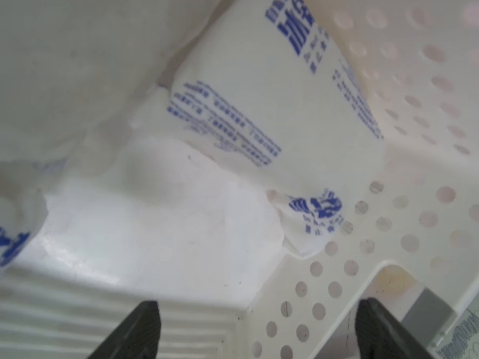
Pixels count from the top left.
(1) Say whether the white perforated basket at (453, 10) is left of the gripper.
A. No
B. Yes
Solution: A
(2) distance camera the white perforated basket
A. 13.5 inches
B. 6.3 inches
C. 3.0 inches
D. 28.5 inches
Solution: C
(3) you need to point at the white perforated basket - up or down in your camera picture?
A. up
B. down
Solution: A
